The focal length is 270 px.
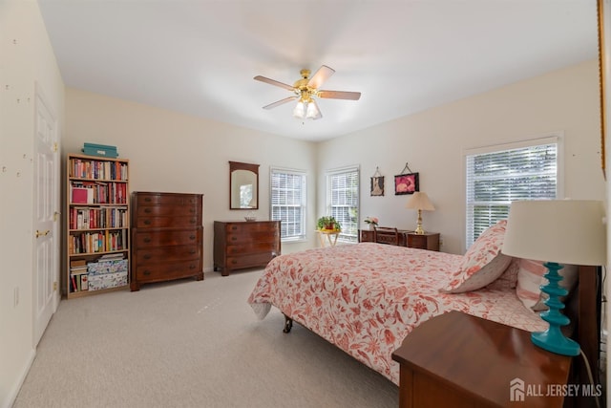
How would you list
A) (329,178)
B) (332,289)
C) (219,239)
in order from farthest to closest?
(329,178)
(219,239)
(332,289)

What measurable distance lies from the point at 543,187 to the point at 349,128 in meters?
3.10

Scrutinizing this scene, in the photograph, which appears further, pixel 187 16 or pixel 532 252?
pixel 187 16

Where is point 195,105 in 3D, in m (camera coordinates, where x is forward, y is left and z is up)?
(4.11, 1.68, 1.50)

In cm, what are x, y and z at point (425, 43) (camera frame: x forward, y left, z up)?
(252, -112, 150)

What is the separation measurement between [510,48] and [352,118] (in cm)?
236

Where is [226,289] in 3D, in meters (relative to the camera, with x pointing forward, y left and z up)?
(3.83, 1.12, -1.21)

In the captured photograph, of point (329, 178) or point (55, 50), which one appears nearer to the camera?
point (55, 50)

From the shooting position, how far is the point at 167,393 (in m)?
1.71

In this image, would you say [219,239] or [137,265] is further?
[219,239]

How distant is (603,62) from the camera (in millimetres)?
1160

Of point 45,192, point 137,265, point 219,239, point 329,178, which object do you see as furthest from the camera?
point 329,178

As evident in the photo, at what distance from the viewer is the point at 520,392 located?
0.76m

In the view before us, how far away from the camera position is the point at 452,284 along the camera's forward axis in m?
1.54

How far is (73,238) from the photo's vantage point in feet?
11.1

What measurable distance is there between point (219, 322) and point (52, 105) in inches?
111

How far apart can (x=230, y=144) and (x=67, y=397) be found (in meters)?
4.09

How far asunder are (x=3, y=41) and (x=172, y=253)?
2977 millimetres

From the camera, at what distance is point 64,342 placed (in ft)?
7.53

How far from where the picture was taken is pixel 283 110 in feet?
14.0

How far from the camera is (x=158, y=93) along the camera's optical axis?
12.1 feet

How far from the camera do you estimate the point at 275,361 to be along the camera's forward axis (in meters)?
2.05

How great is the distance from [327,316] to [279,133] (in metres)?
4.33
